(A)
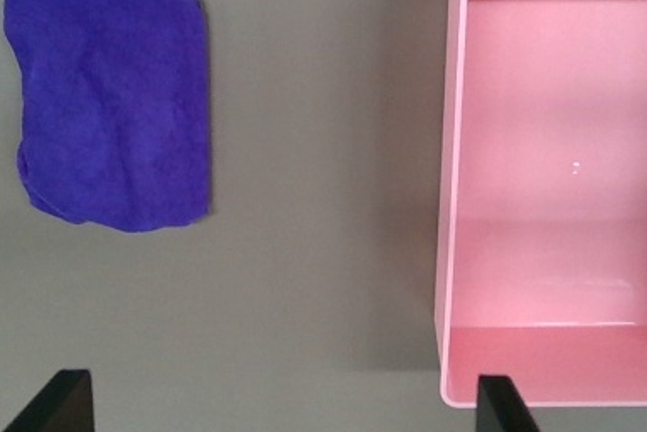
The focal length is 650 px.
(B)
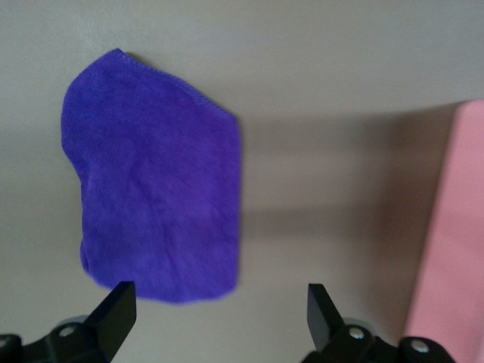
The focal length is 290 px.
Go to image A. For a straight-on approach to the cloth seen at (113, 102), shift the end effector 6 inches to the left and 2 inches up.
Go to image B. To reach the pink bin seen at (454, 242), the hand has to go right.
